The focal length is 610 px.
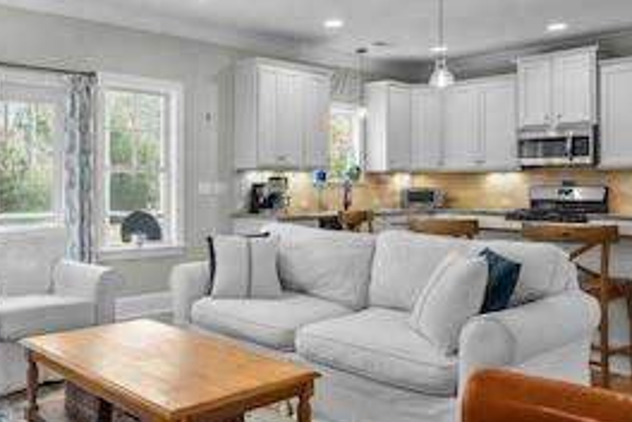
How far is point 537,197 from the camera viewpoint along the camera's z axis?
7.82 m

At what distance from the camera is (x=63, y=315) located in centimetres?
345

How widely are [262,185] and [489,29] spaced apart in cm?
282

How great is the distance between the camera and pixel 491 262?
3143 millimetres

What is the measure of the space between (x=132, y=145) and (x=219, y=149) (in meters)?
0.99

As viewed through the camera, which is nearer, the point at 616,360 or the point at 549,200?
the point at 616,360

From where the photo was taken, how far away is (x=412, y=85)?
8289mm

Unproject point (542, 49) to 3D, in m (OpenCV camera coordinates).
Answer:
(2.47, -1.90, 7.77)

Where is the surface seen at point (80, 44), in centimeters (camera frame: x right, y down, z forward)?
(-205, -144, 491)

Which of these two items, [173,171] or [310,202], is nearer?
[173,171]

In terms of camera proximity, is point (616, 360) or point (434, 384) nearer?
point (434, 384)

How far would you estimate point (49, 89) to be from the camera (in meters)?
4.72

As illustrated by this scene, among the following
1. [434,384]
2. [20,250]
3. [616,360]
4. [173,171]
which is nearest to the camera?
[434,384]

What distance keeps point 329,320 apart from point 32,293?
1.91 meters

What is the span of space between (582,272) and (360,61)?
441 centimetres

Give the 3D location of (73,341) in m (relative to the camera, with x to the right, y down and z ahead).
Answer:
(-1.14, 0.61, 2.71)

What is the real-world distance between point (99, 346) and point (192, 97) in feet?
12.2

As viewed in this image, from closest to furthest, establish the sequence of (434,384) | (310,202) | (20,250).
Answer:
(434,384)
(20,250)
(310,202)

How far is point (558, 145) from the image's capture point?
7356mm

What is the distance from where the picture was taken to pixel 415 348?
292 centimetres

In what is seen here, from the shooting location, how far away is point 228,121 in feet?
20.7

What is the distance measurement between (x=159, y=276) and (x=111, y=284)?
78.6 inches

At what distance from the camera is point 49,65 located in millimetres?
4678
